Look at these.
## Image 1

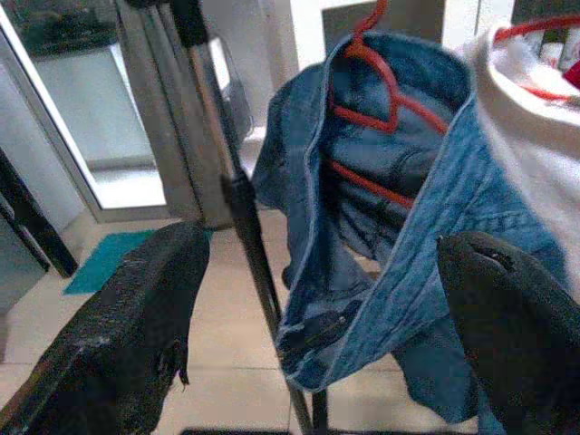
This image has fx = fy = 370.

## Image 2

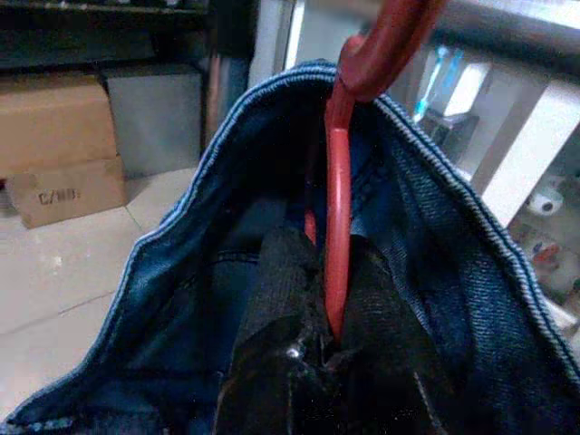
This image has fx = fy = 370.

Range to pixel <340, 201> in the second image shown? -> 7 centimeters or so.
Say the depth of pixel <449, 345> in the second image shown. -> Approximately 9 centimeters.
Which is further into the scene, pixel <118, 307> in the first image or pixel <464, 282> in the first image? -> The more distant is pixel <464, 282> in the first image.
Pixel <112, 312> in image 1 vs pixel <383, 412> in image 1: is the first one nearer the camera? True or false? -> true
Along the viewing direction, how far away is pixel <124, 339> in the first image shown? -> Its depth is about 6 centimeters.
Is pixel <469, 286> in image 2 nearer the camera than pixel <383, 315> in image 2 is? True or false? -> false
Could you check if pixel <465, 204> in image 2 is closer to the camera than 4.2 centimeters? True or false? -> false
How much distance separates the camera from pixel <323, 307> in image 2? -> Depth: 6 centimeters.
